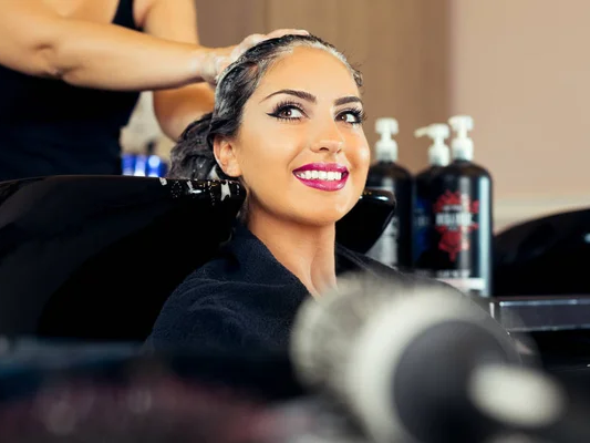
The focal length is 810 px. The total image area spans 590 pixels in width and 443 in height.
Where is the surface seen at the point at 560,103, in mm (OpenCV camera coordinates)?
(618, -274, 1888)

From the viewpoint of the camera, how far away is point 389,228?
120 cm

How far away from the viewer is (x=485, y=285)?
1186mm

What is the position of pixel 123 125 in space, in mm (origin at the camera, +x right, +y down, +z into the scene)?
(-279, -156, 1315)

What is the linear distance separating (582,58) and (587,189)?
0.30 meters

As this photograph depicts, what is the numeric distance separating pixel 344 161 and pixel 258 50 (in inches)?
5.9

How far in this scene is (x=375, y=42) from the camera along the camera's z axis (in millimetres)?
2144

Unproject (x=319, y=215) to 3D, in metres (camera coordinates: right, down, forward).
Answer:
(0.02, -0.01, 0.80)

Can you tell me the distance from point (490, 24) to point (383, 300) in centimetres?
190

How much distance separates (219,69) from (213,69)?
0.4 inches

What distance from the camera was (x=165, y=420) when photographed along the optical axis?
0.25 metres

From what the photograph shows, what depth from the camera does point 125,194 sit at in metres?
0.64

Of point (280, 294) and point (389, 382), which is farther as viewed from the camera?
point (280, 294)

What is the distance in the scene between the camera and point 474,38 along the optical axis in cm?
206

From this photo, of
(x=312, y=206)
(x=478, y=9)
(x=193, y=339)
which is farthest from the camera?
(x=478, y=9)

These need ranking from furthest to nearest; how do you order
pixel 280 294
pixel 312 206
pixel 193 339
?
pixel 312 206, pixel 280 294, pixel 193 339

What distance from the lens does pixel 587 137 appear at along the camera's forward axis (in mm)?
1837

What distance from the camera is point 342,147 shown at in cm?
81

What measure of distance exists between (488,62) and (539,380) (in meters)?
1.90

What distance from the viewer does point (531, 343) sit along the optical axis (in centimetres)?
77

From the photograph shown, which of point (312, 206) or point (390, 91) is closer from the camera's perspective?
point (312, 206)

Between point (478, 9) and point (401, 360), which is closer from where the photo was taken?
point (401, 360)

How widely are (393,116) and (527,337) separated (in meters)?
1.41
